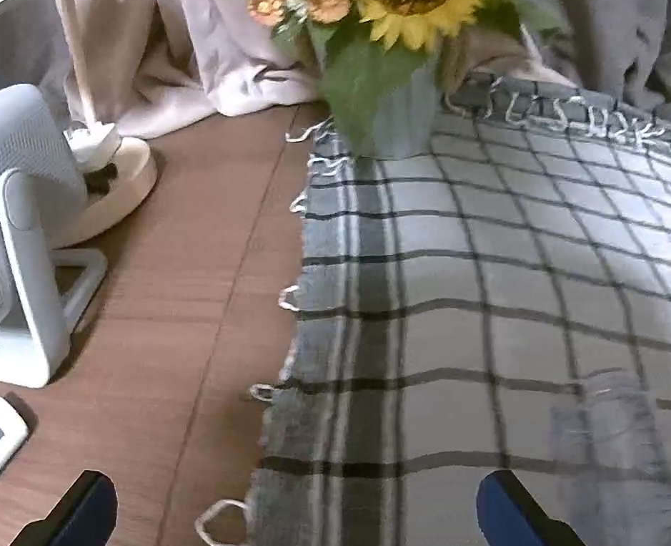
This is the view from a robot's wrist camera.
The point at x=624, y=313 sits 0.28 m from the camera.
Of the point at x=450, y=464 and the point at x=285, y=184, the camera is closer to the point at x=450, y=464.
Relative to the camera, the point at x=429, y=159 sits at a depth of 0.43 m.
Comparing the point at x=484, y=167 and the point at x=75, y=310, the smaller distance from the camera belongs to the point at x=75, y=310.
Looking through the camera, the point at x=236, y=474 is about 0.22 m away.
